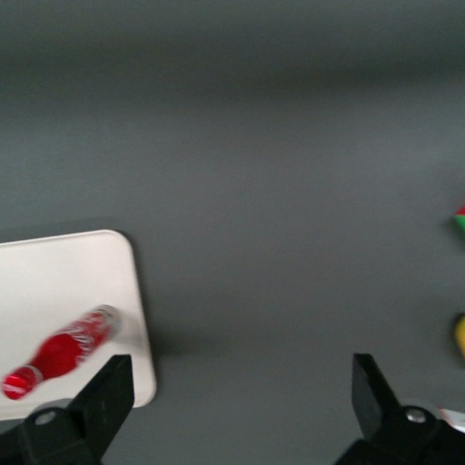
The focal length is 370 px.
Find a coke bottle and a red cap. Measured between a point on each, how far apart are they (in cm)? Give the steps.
Coke bottle: pixel (67, 348), depth ≈ 41.6 cm
Red cap: pixel (17, 383), depth ≈ 35.4 cm
Offset in the image plane ≈ 2.1 cm
Depth offset = 41.6 - 35.4 = 6.2 cm
Straight-line distance = sqrt(offset in the image plane^2 + depth offset^2) = sqrt(2.1^2 + 6.2^2) = 6.5 cm
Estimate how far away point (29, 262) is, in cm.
54.1
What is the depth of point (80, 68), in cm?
51.0
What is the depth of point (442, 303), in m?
0.52
